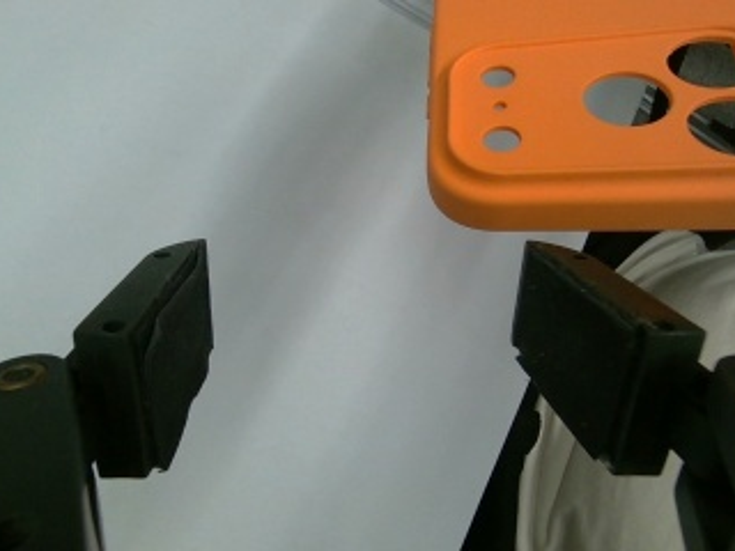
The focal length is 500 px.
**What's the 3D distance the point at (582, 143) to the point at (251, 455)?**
Roughly 19.6cm

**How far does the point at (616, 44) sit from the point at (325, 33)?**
Roughly 21.8cm

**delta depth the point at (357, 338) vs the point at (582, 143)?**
Roughly 15.5cm

